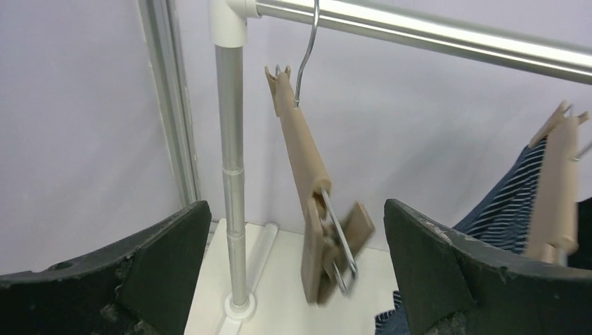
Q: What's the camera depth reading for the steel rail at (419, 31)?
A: 18.7 centimeters.
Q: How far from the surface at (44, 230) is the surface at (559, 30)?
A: 58.5 centimeters.
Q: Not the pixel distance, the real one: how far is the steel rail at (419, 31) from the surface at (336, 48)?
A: 22.1 centimeters.
